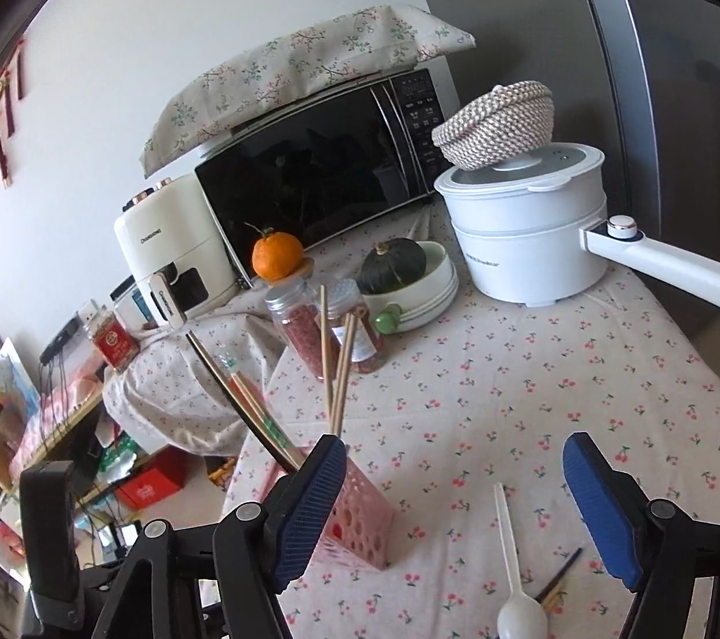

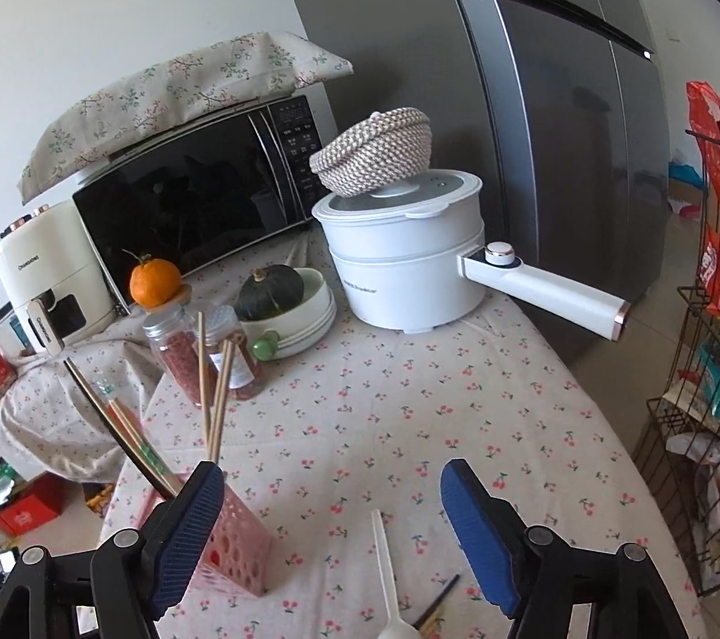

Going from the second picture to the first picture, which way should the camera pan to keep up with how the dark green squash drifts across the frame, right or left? right
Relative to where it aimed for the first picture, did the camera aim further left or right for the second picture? right
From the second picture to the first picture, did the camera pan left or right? left
